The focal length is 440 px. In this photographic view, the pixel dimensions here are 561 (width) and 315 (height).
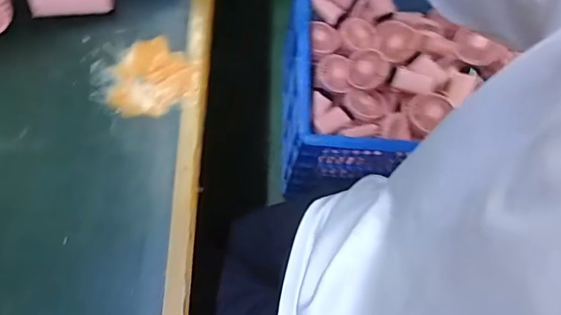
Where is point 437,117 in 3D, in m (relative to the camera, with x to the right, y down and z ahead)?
(0.291, -0.077, 0.877)

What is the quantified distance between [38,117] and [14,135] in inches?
1.08

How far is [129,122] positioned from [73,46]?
10.6 cm

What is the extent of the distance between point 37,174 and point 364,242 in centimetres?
32.0

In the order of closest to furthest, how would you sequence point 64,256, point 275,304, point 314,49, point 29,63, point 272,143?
point 64,256 → point 29,63 → point 275,304 → point 314,49 → point 272,143

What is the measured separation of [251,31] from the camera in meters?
1.10

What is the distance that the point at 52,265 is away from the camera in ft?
1.19

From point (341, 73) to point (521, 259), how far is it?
0.78 m

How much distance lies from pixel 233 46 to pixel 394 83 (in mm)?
406

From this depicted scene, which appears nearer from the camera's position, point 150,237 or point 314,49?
point 150,237

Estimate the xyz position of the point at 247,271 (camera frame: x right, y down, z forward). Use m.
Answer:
(-0.042, 0.139, 0.547)

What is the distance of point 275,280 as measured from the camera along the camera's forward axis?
1.801 feet

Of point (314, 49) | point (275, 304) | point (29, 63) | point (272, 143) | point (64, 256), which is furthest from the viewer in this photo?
point (272, 143)

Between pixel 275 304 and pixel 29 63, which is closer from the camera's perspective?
pixel 29 63

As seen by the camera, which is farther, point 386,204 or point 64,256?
point 386,204

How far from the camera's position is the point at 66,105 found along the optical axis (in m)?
0.41

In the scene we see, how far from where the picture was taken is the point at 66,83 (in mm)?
418

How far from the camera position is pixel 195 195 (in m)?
0.40

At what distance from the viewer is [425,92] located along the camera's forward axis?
0.89 metres

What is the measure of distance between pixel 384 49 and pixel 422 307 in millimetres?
769

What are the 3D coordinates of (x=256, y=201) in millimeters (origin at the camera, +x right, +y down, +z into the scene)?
(-64, 112, 1138)

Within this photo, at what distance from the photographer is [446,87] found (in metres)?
0.93

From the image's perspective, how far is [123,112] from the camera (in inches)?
16.26
